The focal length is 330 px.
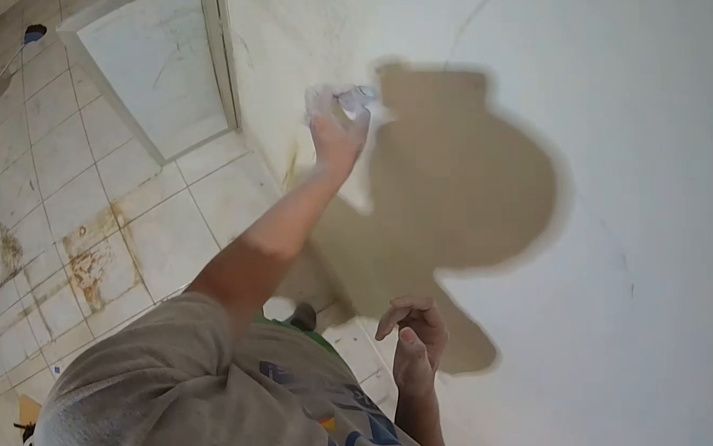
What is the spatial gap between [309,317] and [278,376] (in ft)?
3.273

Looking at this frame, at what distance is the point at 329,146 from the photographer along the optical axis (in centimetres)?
44.7

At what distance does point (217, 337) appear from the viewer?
0.966ft

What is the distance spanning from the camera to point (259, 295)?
0.409m

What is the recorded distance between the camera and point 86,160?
1.189m

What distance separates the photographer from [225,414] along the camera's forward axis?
198 millimetres

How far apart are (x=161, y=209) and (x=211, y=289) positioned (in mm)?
1128

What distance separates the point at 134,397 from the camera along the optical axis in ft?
0.495

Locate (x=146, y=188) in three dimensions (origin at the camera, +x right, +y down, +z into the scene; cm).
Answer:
(-93.6, -15.4, 126.2)

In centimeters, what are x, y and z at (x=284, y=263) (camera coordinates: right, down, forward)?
(-9.4, 5.3, 42.2)

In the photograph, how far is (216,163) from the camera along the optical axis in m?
1.379

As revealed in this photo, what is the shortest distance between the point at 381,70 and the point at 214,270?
0.343 meters

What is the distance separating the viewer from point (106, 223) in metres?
1.171

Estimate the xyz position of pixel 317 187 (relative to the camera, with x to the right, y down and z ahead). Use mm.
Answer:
(-54, -49, 452)

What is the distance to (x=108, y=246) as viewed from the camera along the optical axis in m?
1.159
